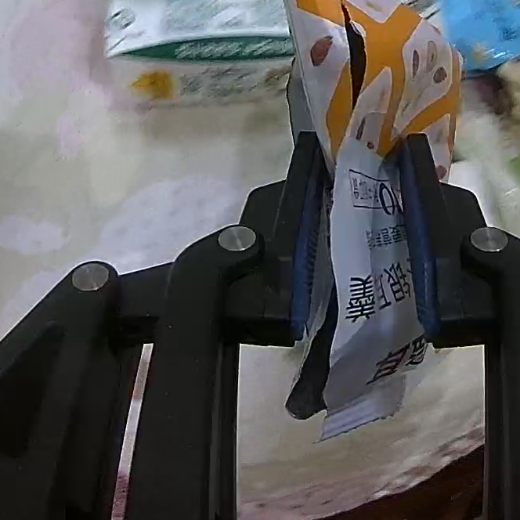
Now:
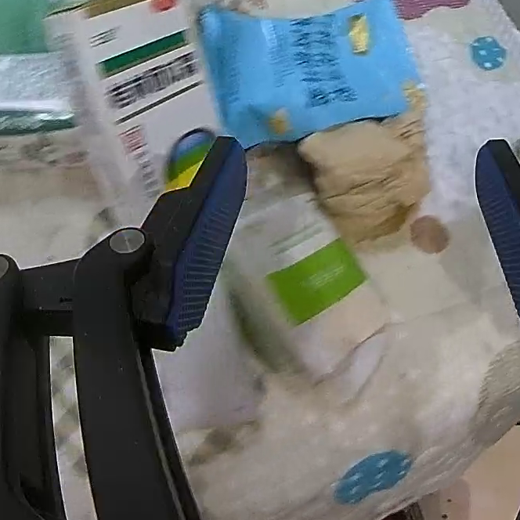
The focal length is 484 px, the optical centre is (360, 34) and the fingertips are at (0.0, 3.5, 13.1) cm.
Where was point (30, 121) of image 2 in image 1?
[290, 46]
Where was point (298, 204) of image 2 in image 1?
[492, 118]
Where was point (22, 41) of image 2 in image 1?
out of view
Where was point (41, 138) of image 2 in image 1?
[294, 62]
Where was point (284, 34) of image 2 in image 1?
out of view
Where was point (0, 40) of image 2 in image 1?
out of view
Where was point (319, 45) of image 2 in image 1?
out of view
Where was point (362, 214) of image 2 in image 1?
out of view
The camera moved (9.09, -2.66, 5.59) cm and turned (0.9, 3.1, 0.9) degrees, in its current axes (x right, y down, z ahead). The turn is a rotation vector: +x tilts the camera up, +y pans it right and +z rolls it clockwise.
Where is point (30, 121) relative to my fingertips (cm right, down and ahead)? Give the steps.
Match in image 1: (290, 46)
Lens distortion: too large to triangulate
Depth ≈ 16.1 cm
Right of the camera ≈ -13.4 cm
Down from the camera ≈ 3.5 cm
From the fingertips = (right, down, depth) − fingertips = (-13.4, 3.5, 16.1) − (0.0, 3.5, 13.1) = (-13.4, 0.0, 3.0) cm
Between the fingers? no
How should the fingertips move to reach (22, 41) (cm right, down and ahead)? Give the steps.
Match in image 1: out of view, so can't triangulate
Depth ≈ 18.1 cm
Right of the camera ≈ -15.4 cm
Down from the camera ≈ 0.3 cm
From the fingertips = (right, down, depth) − fingertips = (-15.4, 0.3, 18.1) − (0.0, 3.5, 13.1) = (-15.4, -3.2, 5.0) cm
Between the fingers? no
